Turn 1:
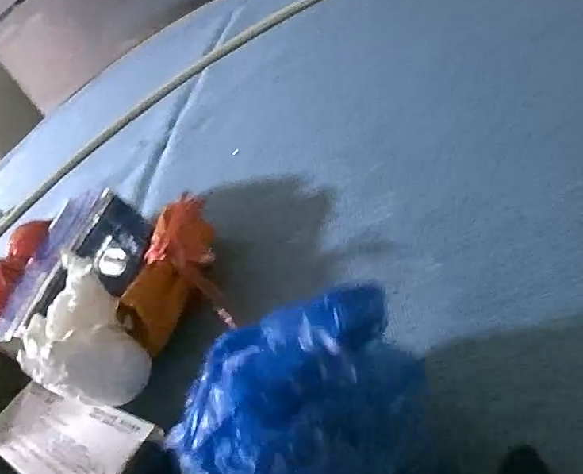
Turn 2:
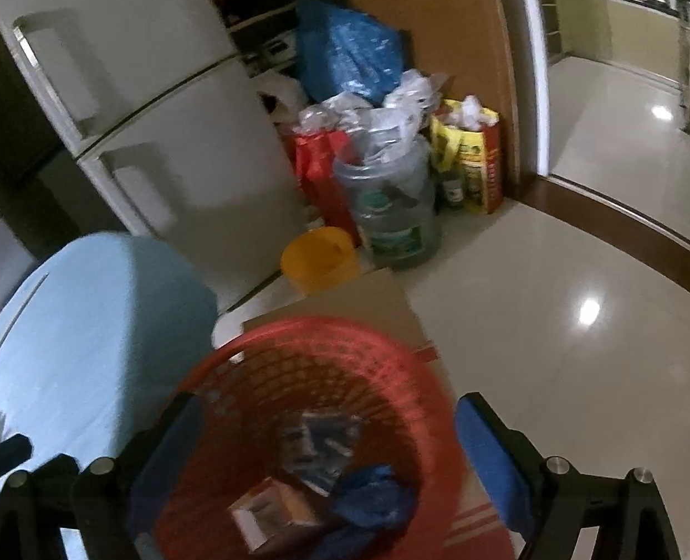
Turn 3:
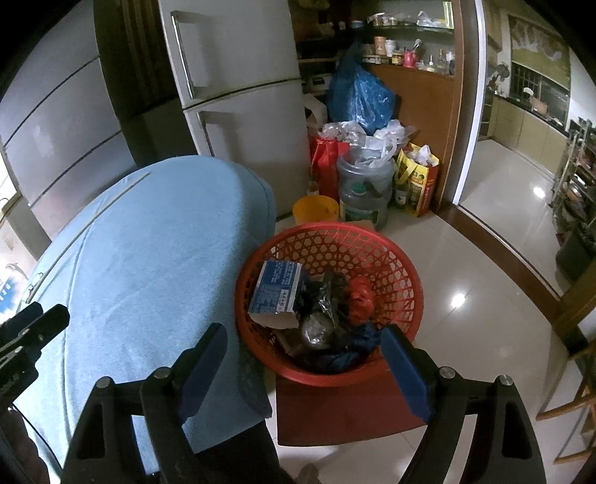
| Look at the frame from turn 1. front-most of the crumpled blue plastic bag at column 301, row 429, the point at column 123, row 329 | the crumpled blue plastic bag at column 301, row 429 |
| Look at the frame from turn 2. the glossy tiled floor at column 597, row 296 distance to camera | 0.78 meters |
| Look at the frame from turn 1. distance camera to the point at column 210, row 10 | 0.56 meters |
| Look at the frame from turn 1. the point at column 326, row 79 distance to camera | 0.29 meters |
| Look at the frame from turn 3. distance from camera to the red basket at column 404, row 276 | 0.30 meters |
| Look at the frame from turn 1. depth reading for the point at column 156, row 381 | 0.19 meters |
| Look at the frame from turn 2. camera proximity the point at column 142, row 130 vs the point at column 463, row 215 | the point at column 142, row 130 |
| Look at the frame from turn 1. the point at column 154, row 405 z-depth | 0.18 meters |
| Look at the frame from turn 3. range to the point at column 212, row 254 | 0.27 meters |
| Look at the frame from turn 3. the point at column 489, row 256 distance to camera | 0.93 meters |
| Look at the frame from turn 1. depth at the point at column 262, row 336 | 0.11 meters |
